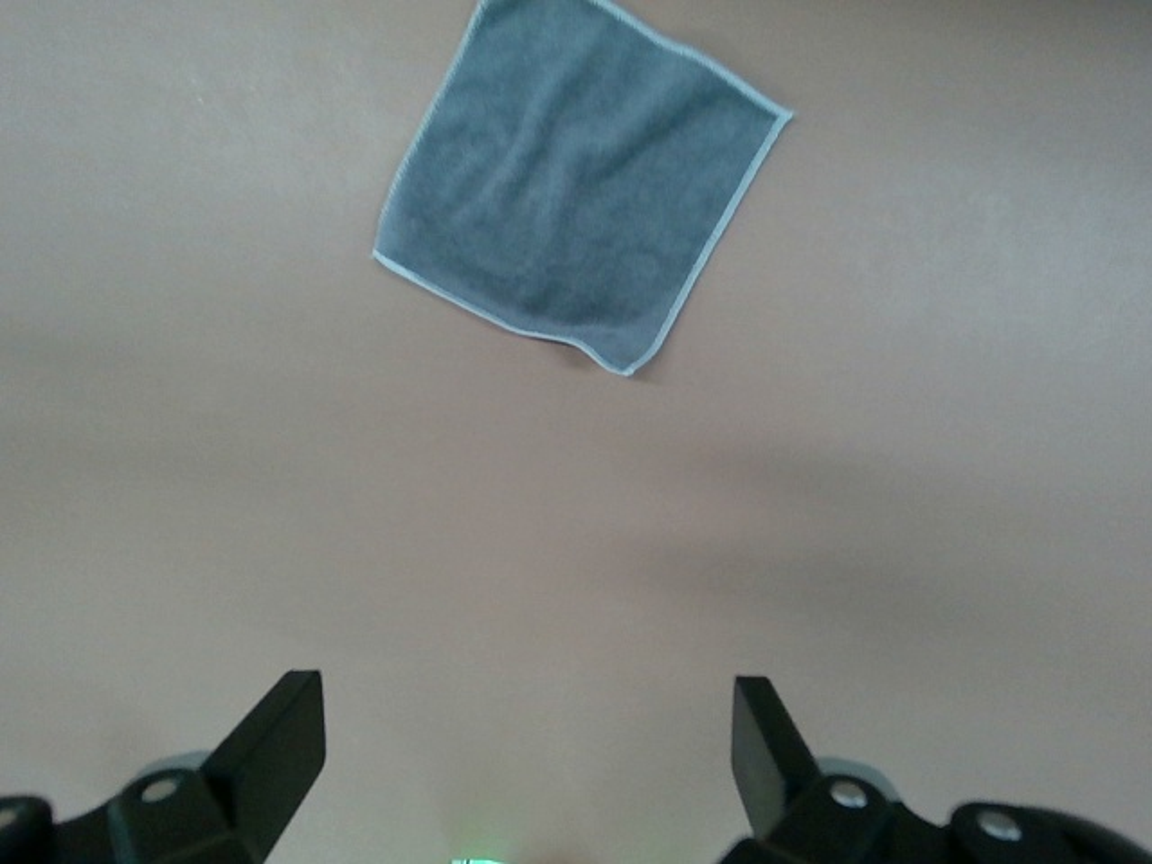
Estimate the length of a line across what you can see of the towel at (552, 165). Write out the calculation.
Actual size ≈ 22.8 cm
Endpoints: (435, 99), (709, 253)
Size in pixels = √((709 − 435)² + (253 − 99)²) = 314 px
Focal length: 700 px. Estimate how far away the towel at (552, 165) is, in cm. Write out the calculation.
Depth = focal length × actual size / size in pixels = 700 × 22.8 / 314 = 50.8 cm
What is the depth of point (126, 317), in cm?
53.2
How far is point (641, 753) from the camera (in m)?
0.621
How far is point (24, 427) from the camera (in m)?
0.552
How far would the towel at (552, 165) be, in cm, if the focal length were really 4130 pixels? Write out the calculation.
Depth = focal length × actual size / size in pixels = 4130 × 22.8 / 314 = 299.9 cm
